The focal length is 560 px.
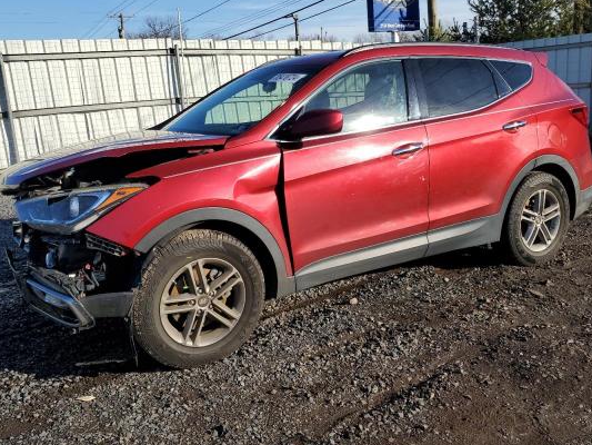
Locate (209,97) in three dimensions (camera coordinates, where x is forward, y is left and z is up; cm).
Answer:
(489, 75, 109)

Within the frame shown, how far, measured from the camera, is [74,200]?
10.3 feet

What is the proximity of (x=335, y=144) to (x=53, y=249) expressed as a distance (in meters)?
1.88

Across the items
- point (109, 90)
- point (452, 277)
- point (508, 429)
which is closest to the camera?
point (508, 429)

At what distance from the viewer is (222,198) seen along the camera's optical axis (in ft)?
11.0

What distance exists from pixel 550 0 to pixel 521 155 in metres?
15.3

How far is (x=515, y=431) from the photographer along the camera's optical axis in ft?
8.74

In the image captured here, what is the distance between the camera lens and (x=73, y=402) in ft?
10.2

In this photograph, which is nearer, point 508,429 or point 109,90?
point 508,429

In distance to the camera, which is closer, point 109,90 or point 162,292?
point 162,292

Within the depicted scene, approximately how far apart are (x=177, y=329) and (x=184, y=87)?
11.7 m

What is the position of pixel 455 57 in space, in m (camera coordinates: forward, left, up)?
(4.51, -1.28, 1.32)

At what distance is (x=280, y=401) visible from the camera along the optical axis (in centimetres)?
302

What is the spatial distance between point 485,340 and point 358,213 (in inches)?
45.7

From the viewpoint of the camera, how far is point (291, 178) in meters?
3.58

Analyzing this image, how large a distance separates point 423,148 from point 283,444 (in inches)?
92.4

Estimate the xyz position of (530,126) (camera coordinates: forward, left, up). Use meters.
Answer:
(4.65, -1.94, 0.79)

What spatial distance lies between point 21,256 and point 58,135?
10.0m

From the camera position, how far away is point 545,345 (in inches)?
136

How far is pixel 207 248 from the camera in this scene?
3.30 meters

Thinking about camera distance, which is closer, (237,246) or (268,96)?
(237,246)

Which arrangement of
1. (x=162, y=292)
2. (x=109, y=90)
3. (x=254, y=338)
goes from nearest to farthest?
(x=162, y=292) → (x=254, y=338) → (x=109, y=90)

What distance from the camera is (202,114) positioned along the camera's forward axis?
14.9ft
